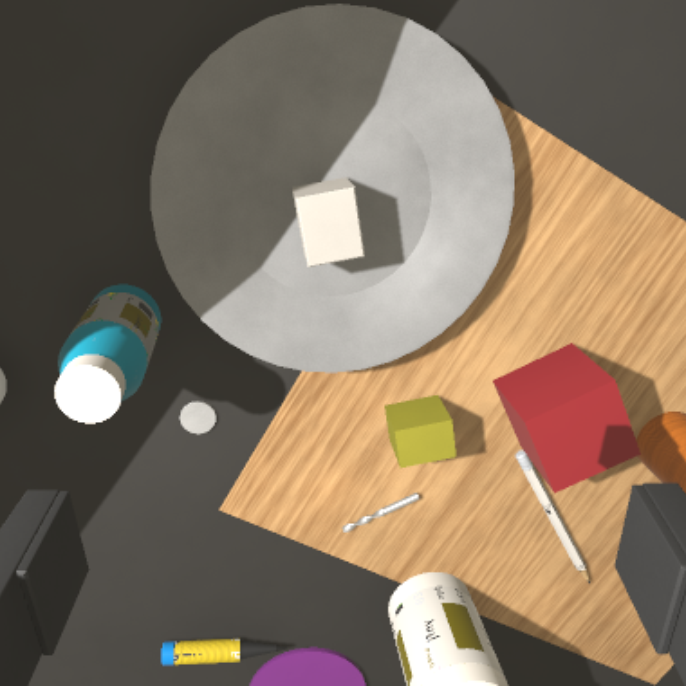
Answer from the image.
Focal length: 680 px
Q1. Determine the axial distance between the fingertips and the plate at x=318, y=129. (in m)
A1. 0.291 m

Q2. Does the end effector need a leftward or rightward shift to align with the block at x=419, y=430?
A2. Right

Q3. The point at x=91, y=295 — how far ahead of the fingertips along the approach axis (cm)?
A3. 27.2 cm

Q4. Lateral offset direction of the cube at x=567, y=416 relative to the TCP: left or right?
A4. Right

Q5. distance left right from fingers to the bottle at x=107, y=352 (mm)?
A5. Left by 111 mm

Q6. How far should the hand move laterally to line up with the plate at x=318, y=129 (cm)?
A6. Left by 1.2 cm

